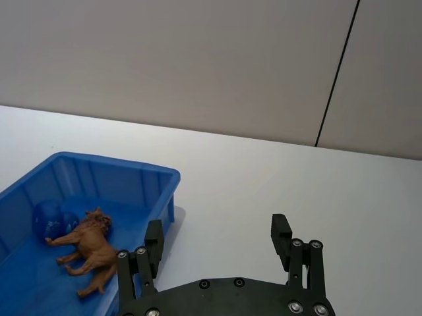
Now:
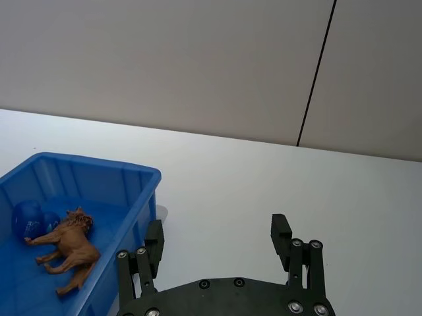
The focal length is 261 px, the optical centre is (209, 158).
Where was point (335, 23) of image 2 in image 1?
[360, 19]
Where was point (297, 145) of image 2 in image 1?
[316, 145]
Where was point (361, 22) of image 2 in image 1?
[388, 17]
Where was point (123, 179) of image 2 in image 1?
[142, 180]
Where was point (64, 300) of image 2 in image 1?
[85, 302]
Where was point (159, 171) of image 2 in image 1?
[178, 172]
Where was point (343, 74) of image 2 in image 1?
[367, 72]
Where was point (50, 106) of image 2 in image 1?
[67, 105]
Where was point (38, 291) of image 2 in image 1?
[59, 292]
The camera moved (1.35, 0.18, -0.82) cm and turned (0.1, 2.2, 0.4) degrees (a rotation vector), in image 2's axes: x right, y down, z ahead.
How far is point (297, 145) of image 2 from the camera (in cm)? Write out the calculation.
In image 1: (316, 145)
Lens distortion: small
With the camera's turn undone = (316, 145) rotated by (-0.1, -2.2, -0.4) degrees = (304, 145)
Disparity in x = 304 - 297 = 7 px, too small to triangulate
Estimated depth ≈ 57.8 cm
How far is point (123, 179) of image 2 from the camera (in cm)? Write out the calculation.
In image 1: (142, 180)
Lens distortion: small
With the camera's turn undone = (142, 180) rotated by (-0.1, -2.2, -0.4) degrees = (131, 181)
Disparity in x = 131 - 123 = 8 px, too small to triangulate
Estimated depth ≈ 34.4 cm
